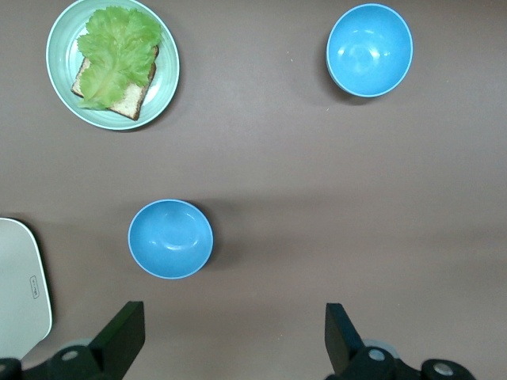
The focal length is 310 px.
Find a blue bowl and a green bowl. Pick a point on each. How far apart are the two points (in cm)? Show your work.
Blue bowl: pixel (370, 45), depth: about 50.0 cm
Green bowl: pixel (64, 58), depth: about 47.5 cm
Gap in the image plane: about 48.8 cm
Depth gap = 50.0 - 47.5 = 2.5 cm
Straight-line distance = sqrt(gap in the image plane^2 + depth gap^2) = sqrt(48.8^2 + 2.5^2) = 48.9 cm
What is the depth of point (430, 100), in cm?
53.3
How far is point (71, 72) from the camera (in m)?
0.479
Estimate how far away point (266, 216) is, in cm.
55.0
